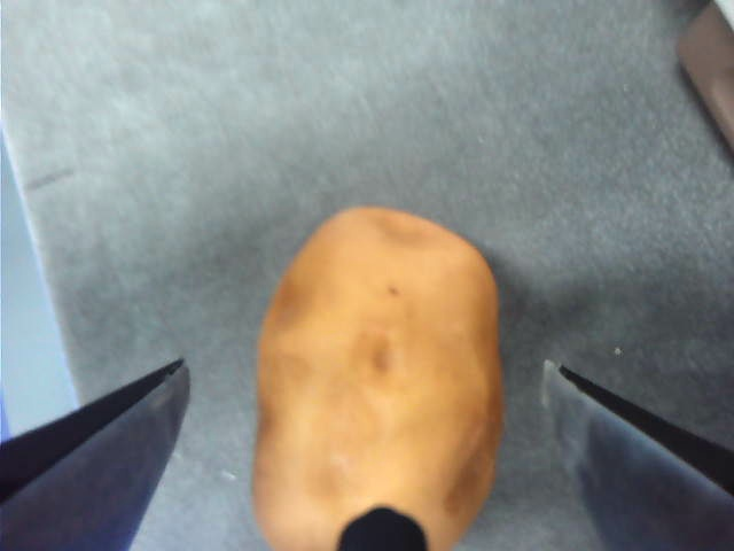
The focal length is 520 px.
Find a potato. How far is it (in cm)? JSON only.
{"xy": [381, 379], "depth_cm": 10.7}
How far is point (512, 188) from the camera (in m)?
0.17
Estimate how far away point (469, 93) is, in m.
0.17
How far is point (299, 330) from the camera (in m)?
0.11
